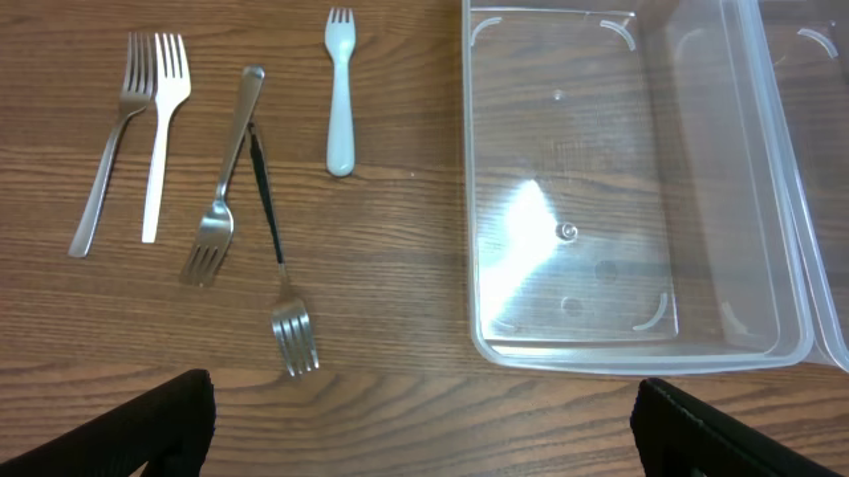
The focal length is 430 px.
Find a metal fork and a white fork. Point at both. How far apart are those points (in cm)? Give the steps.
Metal fork: pixel (137, 90), depth ≈ 35.0 cm
White fork: pixel (173, 60), depth ≈ 35.8 cm
Gap across the image ≈ 3.8 cm
Depth gap = 35.8 − 35.0 = 0.8 cm
Total distance = √(gap across the image² + depth gap²) = √(3.8² + 0.8²) = 3.9 cm
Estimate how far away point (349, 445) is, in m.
0.296
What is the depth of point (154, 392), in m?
0.079
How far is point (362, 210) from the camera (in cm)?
33.6
